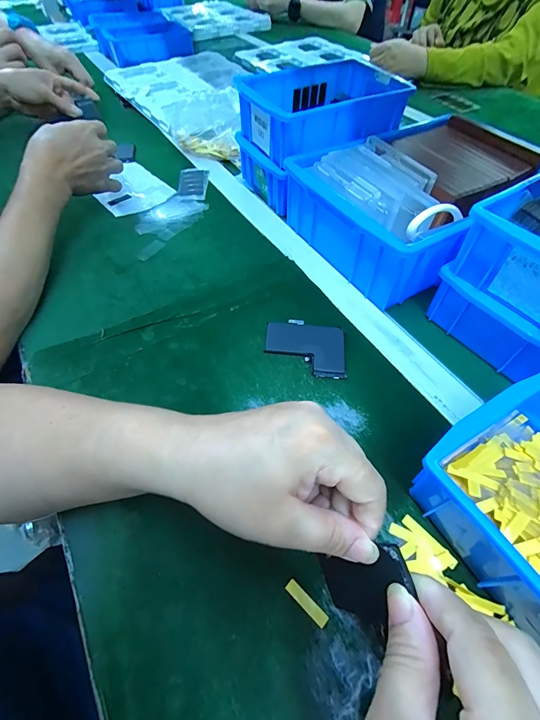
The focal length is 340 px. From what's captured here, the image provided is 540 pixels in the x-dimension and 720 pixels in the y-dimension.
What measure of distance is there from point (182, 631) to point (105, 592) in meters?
0.056

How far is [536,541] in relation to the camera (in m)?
0.208

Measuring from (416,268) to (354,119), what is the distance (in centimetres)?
23.5

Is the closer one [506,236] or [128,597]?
[128,597]

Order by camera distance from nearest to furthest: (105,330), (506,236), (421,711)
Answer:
(421,711) < (506,236) < (105,330)

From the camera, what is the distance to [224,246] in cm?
42.8

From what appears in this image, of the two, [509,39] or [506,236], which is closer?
[506,236]

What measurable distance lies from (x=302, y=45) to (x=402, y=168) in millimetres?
957

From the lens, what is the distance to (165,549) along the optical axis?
0.226 m

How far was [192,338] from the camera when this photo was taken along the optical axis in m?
0.332

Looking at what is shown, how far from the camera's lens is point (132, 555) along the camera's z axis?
0.225 m

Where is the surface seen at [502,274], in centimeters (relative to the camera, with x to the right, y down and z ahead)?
(18.8, -6.9, 27.1)

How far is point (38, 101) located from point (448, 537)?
33.69 inches

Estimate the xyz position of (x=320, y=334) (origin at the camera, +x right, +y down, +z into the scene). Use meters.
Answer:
(0.050, -0.026, 0.334)

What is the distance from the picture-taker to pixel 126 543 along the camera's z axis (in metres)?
0.229

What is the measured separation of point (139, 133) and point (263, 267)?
0.498 m

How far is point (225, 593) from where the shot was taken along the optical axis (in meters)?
0.212

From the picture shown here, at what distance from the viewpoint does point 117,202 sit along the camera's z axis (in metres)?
0.488

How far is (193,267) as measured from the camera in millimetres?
402

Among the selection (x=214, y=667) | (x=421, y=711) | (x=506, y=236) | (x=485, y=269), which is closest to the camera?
(x=421, y=711)

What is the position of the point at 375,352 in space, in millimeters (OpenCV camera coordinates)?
(104, -8, 330)

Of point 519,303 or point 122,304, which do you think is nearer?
point 519,303

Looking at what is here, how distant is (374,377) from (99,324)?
0.277m
